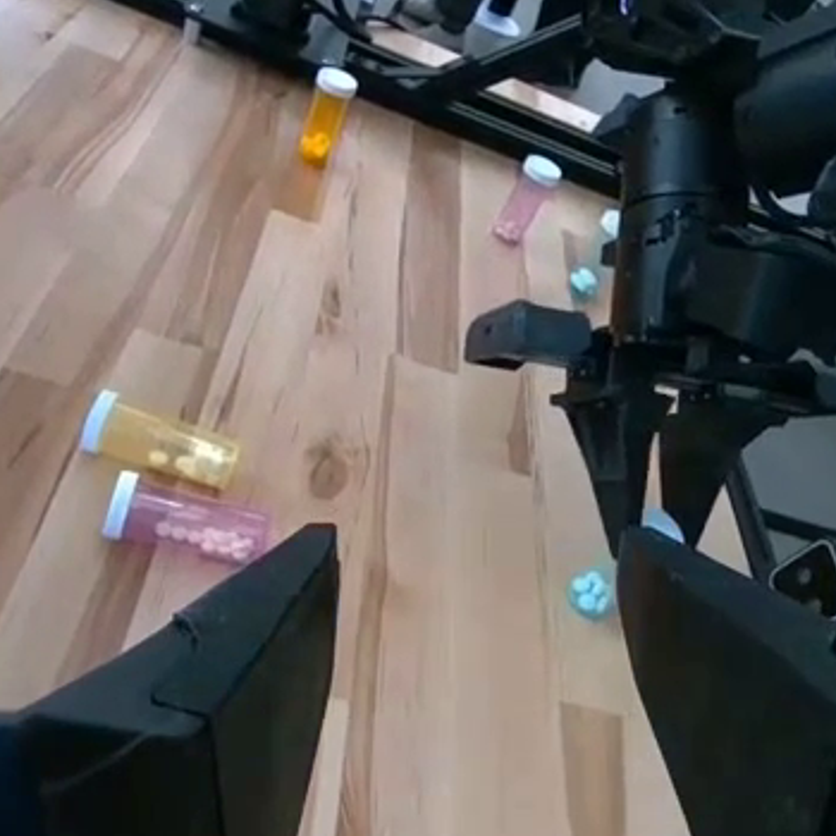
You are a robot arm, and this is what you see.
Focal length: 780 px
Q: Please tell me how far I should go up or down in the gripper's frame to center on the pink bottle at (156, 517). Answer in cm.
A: Down by 8.8 cm
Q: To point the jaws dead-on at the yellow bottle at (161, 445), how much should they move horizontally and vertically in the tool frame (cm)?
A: Left by 12.6 cm, down by 6.7 cm
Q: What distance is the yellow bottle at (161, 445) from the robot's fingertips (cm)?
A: 26.3 cm
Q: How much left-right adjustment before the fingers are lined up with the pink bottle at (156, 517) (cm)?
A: Left by 12.1 cm
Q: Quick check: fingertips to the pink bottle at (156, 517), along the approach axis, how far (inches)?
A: 7.5 in
